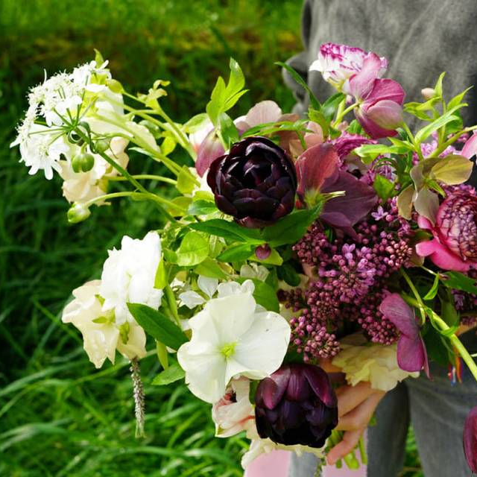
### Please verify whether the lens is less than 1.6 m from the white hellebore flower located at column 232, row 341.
yes

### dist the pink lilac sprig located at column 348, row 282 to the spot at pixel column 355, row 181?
0.076 m

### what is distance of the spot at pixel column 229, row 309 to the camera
0.828 m

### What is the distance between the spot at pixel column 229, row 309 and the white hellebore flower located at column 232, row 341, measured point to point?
0.024 m

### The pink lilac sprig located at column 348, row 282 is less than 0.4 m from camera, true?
no

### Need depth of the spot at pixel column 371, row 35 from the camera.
1.231 m

